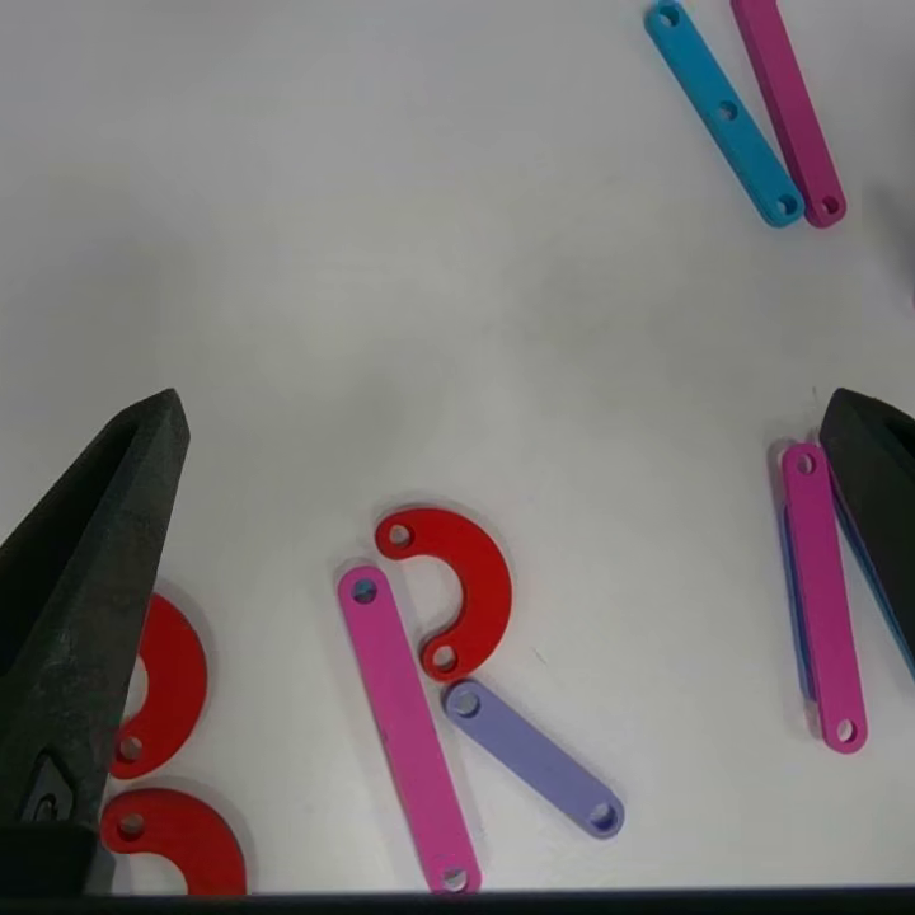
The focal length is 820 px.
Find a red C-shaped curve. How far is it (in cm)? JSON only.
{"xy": [153, 732], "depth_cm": 29.5}
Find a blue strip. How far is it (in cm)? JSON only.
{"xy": [677, 40], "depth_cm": 37.5}
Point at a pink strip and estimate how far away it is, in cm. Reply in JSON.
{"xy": [372, 620], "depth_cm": 31.2}
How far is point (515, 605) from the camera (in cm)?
33.3
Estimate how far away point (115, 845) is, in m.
0.287
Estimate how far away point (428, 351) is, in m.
0.341
